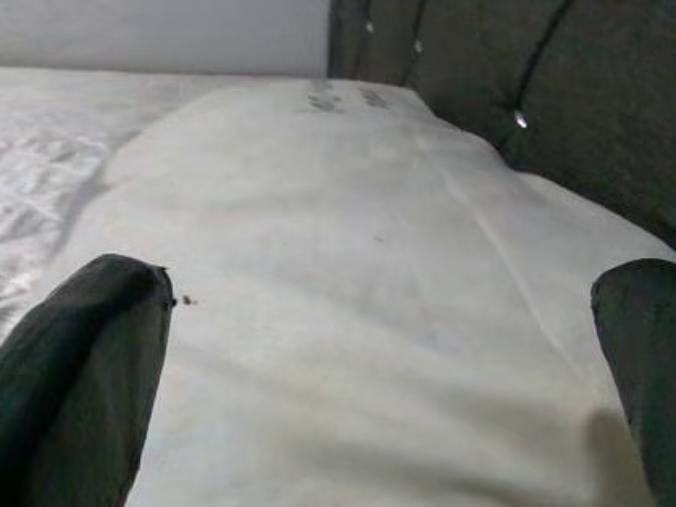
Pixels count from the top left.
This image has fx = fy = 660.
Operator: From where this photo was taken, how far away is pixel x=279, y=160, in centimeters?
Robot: 34.7 centimeters
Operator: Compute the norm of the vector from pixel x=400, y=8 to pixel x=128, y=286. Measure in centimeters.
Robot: 75.3 centimeters
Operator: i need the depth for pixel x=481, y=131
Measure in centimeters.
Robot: 52.1 centimeters
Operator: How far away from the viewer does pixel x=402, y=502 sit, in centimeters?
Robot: 17.9 centimeters
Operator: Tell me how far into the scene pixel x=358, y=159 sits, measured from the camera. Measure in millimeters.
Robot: 335 millimeters
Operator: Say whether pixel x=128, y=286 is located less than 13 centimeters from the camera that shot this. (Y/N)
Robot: Y
